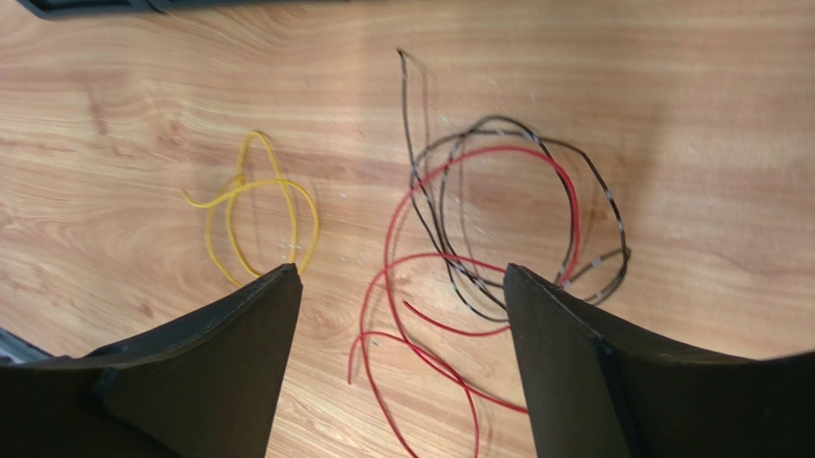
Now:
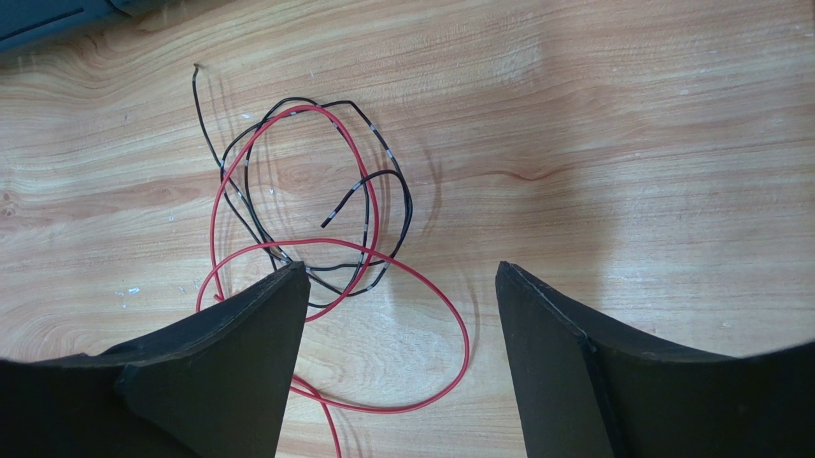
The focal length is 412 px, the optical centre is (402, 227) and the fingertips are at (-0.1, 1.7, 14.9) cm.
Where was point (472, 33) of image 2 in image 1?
[743, 104]
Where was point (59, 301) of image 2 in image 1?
[220, 234]
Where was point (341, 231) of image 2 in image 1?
[525, 257]
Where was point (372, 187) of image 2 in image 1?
[575, 234]
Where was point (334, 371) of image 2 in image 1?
[483, 368]
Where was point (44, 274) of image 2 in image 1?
[207, 207]
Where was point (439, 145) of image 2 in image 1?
[659, 209]
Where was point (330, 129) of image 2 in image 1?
[541, 161]
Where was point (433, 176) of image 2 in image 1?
[642, 237]
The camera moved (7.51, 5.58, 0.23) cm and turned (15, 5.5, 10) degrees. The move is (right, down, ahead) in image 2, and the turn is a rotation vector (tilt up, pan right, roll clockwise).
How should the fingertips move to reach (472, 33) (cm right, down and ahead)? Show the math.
Match in image 1: (743, 104)
Lens distortion: small
Corrected for the turn = (743, 104) rotated by (-15, -5.5, -10) degrees = (651, 172)
Disparity in x = 651 - 472 = 179 px
Pixels from centre = 651 - 402 = 249 px
Depth = (focal length * move right - pixels from centre * move ahead) / disparity = (412 * 7.51 - 249 * 0.23) / 179 = (3094.12 - 57.27) / 179 = 3036.85 / 179 = 17.0 cm
Right of the camera = (x - centre x) * depth / focal length = (472 - 402) * 17.0 / 412 = 2.9 cm
Down from the camera = (y - centre y) * depth / focal length = (33 - 227) * 17.0 / 412 = -8.0 cm
Offset = (right, down, depth) - fingertips = (2.9, -8.0, 17.0) - (-0.1, 1.7, 14.9) = (3.0, -9.7, 2.1) cm
If I closed now, would that point be between the fingertips? no
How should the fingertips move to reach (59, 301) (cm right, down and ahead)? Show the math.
Match in image 1: (220, 234)
Lens distortion: small
Corrected for the turn = (220, 234) rotated by (-15, -5.5, -10) degrees = (174, 387)
Disparity in x = 174 - 59 = 115 px
Pixels from centre = 174 - 402 = -228 px
Depth = (focal length * move right - pixels from centre * move ahead) / disparity = (412 * 7.51 - (-228) * 0.23) / 115 = (3094.12 - (-52.44)) / 115 = 3146.56 / 115 = 27.4 cm
Right of the camera: about -23.1 cm
Down from the camera: about 5.0 cm
Offset = (right, down, depth) - fingertips = (-23.1, 5.0, 27.4) - (-0.1, 1.7, 14.9) = (-23.0, 3.3, 12.5) cm
If I closed now, would that point be between the fingertips? no
